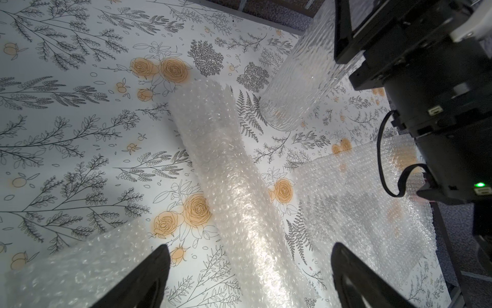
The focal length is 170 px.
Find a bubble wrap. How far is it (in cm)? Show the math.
Pixel: (272, 280)
Edges: (210, 209), (265, 187)
Apparent size = √((265 − 210)² + (209 − 187)²) = 59 px
Physical size ≈ 7.2 cm
Distance from the camera = focal length × physical size / apparent size = 170 × 7.2 / 59 = 20.7 cm
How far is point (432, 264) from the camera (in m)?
0.47
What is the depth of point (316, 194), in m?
0.33
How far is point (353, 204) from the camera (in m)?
0.38
